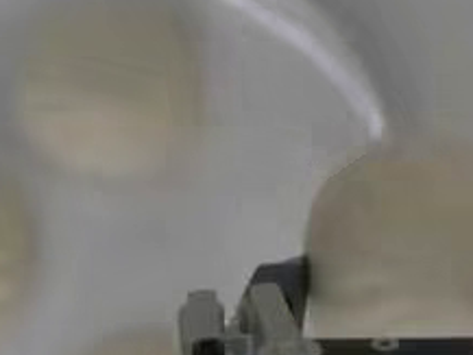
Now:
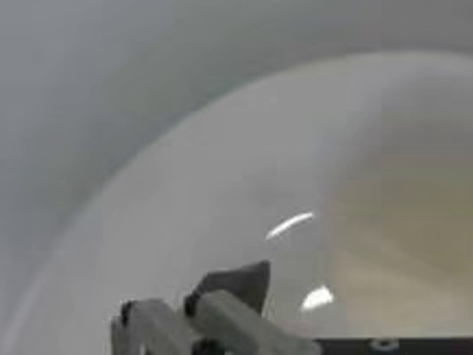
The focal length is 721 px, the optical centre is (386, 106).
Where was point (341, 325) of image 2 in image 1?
[33, 163]
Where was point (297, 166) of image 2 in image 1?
out of view
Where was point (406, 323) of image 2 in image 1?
[97, 161]
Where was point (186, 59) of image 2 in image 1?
out of view
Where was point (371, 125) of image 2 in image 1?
out of view
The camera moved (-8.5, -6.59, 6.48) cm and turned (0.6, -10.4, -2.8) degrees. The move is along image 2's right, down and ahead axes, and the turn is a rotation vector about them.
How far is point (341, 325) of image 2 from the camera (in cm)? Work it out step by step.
Same point in image 1: (33, 163)
Lens distortion: small
With the camera's turn undone = (33, 163) rotated by (-0.6, 10.4, 2.8) degrees = (181, 153)
Shift in y = 153 − 325 = -172 px
Pixels from centre = 153 − 106 = 47 px
Depth = (focal length × move down − pixels from centre × move ahead) ÷ shift = (721 × (-6.59) − 47 × 6.48) ÷ (-172) = (-4751.39 − 304.56) ÷ (-172) = -5055.95 ÷ (-172) = 29.4 cm
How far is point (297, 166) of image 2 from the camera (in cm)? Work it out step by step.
Same point in image 1: out of view, so can't triangulate
Estimated depth ≈ 28.4 cm
